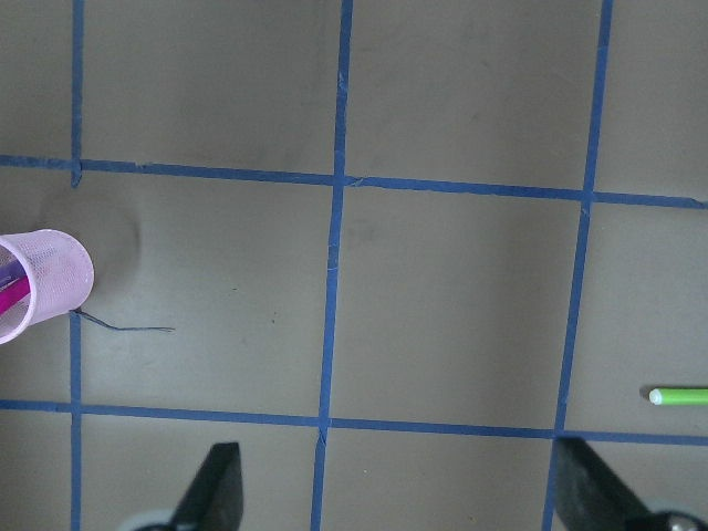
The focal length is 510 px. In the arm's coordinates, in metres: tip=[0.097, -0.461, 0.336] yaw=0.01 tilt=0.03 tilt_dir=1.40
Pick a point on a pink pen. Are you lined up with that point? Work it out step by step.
Pink pen: at (16, 292)
Going straight down, the gripper lands at: (368, 303)
Gap right in the picture ~ -0.316 m
Gap up in the picture ~ 0.021 m
Picture right, in the arm's axes = (cos(yaw), sin(yaw)) = (cos(0.01), sin(0.01)) = (1.000, 0.010)
Picture up, in the arm's axes = (-sin(yaw), cos(yaw)) = (-0.010, 1.000)
Move = gap right * picture right + gap up * picture up = -0.316 * (1.000, 0.010) + 0.021 * (-0.010, 1.000) = (-0.316, 0.018) m
Target = tip + move = (0.097, -0.461) + (-0.316, 0.018) = (-0.219, -0.443) m
Distance to move = sqrt((-0.316)**2 + 0.018**2) = 0.317 m
Lined up (within 0.02 m)? 0.317 >= 0.02, so no
